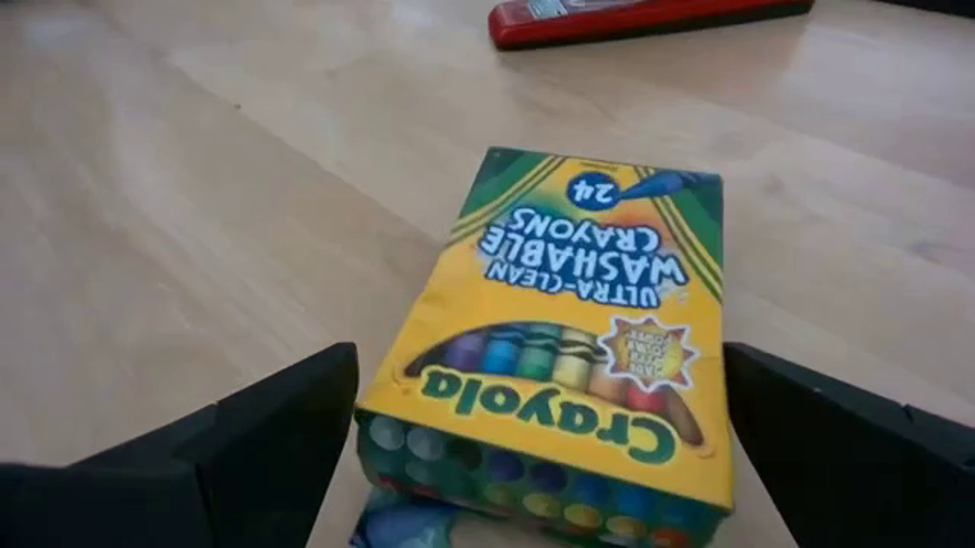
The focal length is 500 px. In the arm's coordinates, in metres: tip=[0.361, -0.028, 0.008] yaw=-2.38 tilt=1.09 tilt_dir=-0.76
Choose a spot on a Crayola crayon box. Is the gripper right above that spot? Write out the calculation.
Crayola crayon box: pixel (543, 411)
Where the gripper would land: (538, 359)
Offset right in the picture ≈ 0.000 m
Offset up in the picture ≈ -0.014 m
Picture right, in the arm's axes = (cos(yaw), sin(yaw)) = (cos(-2.38), sin(-2.38)) = (-0.724, -0.690)
Picture up, in the arm's axes = (-sin(yaw), cos(yaw)) = (0.690, -0.724)
Move = offset right × picture right + offset up × picture up = 0.000 × (-0.724, -0.690) + (-0.014) × (0.690, -0.724) = (-0.010, 0.010) m
Goal = tip + move = (0.361, -0.028) + (-0.010, 0.010) = (0.351, -0.018) m
Length of the move = √((-0.010)² + 0.010²) = 0.014 m
Lined up (within 0.02 m)? 0.014 < 0.02, so yes
